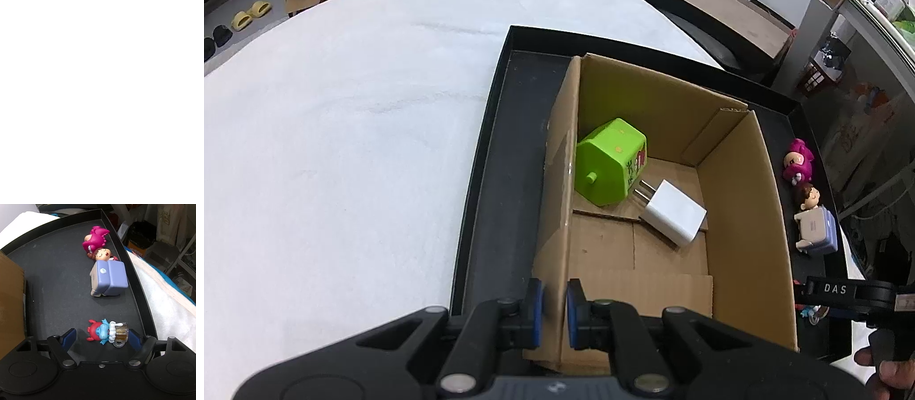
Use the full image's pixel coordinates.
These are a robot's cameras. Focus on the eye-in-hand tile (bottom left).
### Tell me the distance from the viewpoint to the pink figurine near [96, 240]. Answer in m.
0.176 m.

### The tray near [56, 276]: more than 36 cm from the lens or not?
No.

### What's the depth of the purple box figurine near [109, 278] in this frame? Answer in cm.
14.1 cm.

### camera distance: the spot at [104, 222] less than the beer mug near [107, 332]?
No.

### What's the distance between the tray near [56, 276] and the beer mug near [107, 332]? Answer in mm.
134 mm.

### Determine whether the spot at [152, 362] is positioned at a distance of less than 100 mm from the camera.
Yes.

